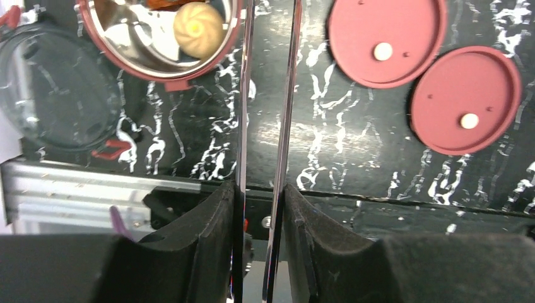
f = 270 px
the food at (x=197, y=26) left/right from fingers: left by 6.8 cm
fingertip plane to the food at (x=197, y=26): 21.3 cm
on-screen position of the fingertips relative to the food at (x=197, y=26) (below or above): below
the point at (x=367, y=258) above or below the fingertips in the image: below
